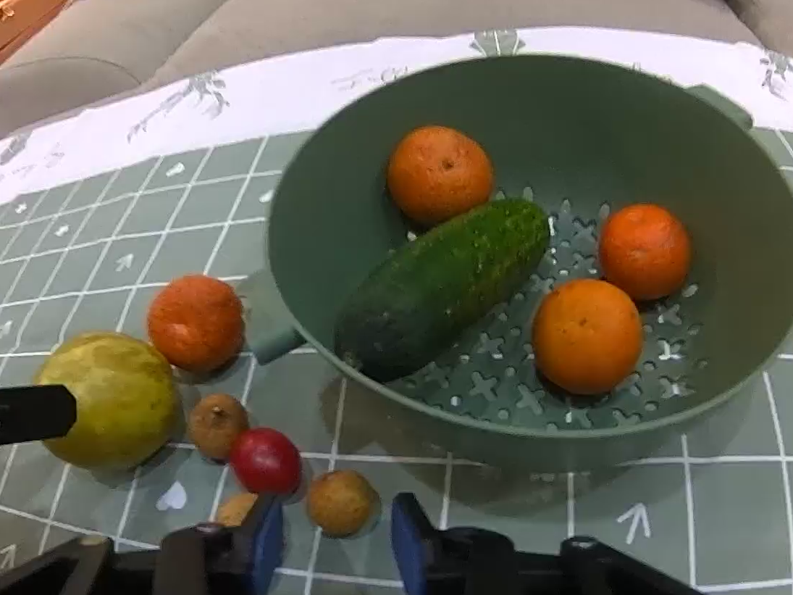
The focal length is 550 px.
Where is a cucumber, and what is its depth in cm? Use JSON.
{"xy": [439, 282], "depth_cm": 15.8}
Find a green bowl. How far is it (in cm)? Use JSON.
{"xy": [584, 138], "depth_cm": 22.8}
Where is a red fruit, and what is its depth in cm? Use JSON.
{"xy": [266, 462], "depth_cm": 20.4}
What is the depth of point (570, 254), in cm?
24.5
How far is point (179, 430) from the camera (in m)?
0.250
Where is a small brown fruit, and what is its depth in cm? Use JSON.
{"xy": [219, 419], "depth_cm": 21.9}
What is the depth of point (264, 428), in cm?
21.4
